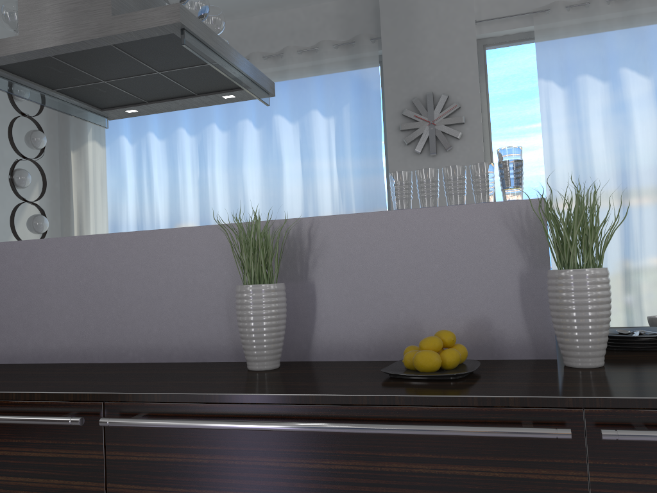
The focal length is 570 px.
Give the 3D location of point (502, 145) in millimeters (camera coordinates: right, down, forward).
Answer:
(1425, -827, 4655)

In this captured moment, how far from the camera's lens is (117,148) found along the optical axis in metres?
5.46

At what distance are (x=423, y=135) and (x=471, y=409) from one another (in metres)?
3.58

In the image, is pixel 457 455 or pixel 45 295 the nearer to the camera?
pixel 457 455

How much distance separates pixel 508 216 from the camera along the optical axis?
1.61 m

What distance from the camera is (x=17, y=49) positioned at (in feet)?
7.20

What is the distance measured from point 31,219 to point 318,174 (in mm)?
2319

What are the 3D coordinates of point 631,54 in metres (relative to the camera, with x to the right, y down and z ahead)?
(2.26, -1.42, 4.23)

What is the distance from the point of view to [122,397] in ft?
4.57

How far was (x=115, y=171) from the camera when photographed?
17.8ft

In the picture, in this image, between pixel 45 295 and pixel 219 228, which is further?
pixel 45 295

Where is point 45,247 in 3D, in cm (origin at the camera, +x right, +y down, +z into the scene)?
(-102, 0, 205)

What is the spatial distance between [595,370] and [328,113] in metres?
3.79

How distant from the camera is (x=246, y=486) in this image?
4.25 feet

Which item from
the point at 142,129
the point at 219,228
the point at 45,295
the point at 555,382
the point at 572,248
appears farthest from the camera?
the point at 142,129

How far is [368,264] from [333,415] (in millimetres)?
579

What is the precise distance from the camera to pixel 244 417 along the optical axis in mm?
1304

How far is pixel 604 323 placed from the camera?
1395 millimetres

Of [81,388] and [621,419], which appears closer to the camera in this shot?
[621,419]

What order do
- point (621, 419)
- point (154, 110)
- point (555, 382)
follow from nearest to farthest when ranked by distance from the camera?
point (621, 419) < point (555, 382) < point (154, 110)

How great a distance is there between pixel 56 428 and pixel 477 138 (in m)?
3.76

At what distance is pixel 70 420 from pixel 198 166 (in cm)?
400

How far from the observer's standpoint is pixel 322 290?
175 centimetres
